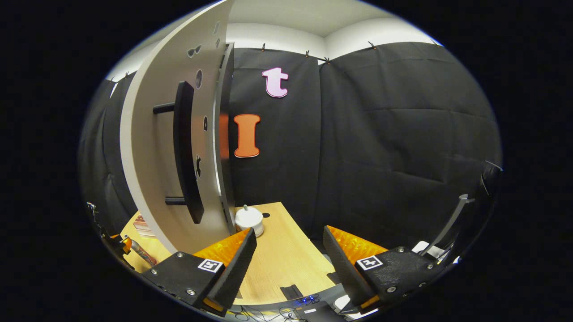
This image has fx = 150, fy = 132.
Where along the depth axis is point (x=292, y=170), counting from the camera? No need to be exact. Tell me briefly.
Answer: 34 cm.
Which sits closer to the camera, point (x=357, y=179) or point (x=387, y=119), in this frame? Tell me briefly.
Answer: Point (x=387, y=119) sits closer.
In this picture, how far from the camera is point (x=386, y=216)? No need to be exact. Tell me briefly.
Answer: I'd estimate 21 cm.
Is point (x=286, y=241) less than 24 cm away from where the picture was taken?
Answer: yes
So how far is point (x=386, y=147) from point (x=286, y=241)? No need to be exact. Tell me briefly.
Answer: Approximately 25 cm.
